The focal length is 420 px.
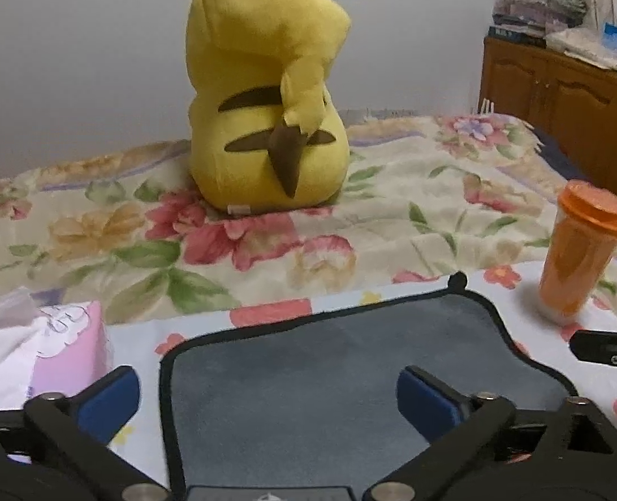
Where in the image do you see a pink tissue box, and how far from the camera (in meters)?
[41, 357], 0.234 meters

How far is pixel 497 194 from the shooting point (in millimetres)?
688

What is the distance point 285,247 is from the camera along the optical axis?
0.519m

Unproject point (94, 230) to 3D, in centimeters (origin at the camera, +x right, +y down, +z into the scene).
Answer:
(-30.4, -3.1, 54.6)

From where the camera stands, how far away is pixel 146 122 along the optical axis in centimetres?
140.1

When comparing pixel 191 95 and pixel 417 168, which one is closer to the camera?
pixel 417 168

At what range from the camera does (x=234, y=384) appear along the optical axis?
11.74 inches

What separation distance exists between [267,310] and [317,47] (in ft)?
1.054

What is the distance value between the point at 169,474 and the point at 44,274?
1.150ft

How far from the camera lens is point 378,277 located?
47.3 centimetres

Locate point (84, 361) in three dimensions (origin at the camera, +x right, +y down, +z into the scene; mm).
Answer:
(-149, 73, 245)

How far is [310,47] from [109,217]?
37.3cm

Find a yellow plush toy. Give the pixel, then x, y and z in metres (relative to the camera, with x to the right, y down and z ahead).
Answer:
(267, 91), at (-0.050, -0.209, 0.522)

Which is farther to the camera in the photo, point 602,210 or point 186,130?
point 186,130

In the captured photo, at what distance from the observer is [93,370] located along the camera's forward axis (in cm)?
24.5

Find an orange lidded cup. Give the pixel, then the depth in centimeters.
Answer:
(578, 255), 34.5 centimeters

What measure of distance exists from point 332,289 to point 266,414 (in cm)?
19.8

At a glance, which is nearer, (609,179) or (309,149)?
(309,149)

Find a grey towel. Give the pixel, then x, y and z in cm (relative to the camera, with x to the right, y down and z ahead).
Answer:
[324, 368], at (1.3, 9.1, 31.7)

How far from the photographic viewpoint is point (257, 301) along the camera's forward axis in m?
0.433

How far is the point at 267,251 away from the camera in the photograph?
20.06 inches
